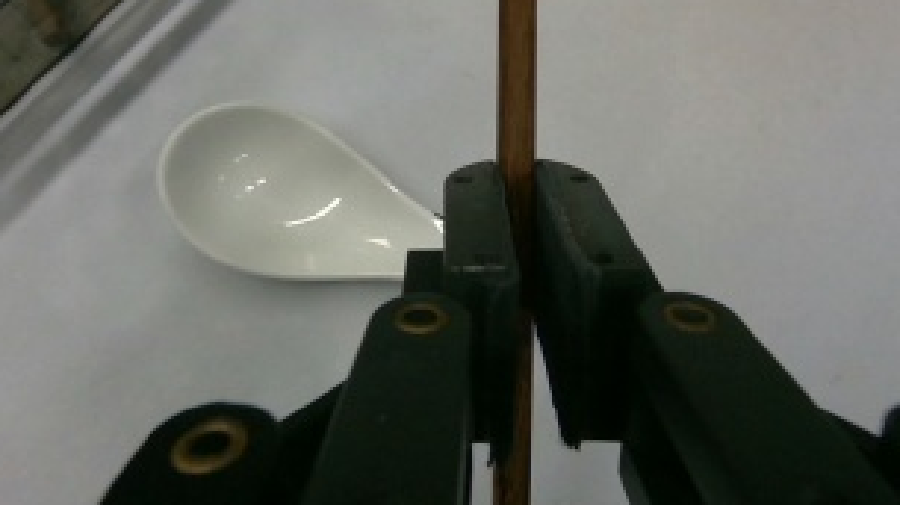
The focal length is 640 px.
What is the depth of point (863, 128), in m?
0.191
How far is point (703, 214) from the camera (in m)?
0.182
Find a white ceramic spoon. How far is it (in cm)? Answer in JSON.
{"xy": [281, 205], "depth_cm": 16.5}
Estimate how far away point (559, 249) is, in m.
0.083
